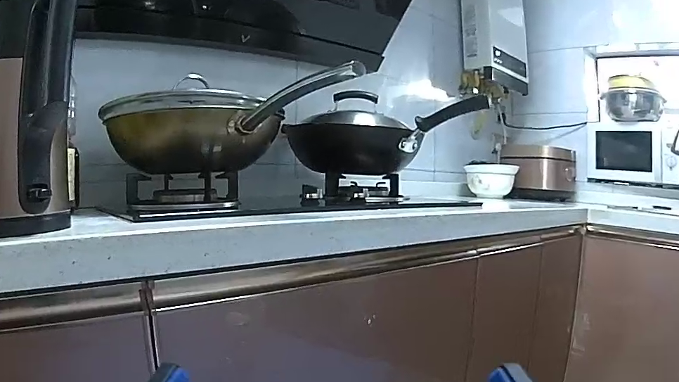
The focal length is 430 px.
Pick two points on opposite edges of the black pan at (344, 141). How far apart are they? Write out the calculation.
Real size: about 13.0 cm
Opposite edges: (387, 115), (392, 173)
Size in the image = sqrt((392 - 387)^2 + (173 - 115)^2) = 58 px
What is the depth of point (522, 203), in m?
1.03
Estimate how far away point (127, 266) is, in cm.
37.9
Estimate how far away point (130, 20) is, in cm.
75.9
